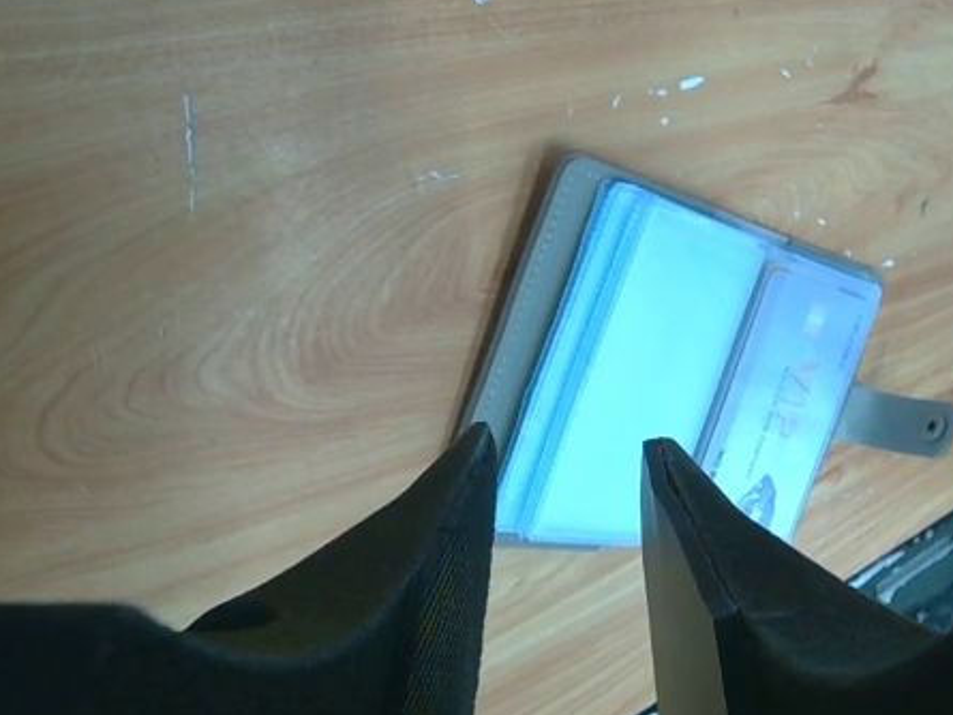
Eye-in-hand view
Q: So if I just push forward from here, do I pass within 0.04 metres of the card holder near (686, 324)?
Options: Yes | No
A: No
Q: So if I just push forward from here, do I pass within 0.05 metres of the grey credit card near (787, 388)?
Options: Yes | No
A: No
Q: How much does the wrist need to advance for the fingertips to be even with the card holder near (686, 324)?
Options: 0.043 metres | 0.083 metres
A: 0.083 metres
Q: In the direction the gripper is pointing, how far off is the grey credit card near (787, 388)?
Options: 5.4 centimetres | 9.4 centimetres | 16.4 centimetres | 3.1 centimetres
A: 9.4 centimetres
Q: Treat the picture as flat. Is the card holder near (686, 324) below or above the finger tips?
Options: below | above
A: above
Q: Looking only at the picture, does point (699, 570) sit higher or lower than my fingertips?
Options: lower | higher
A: lower
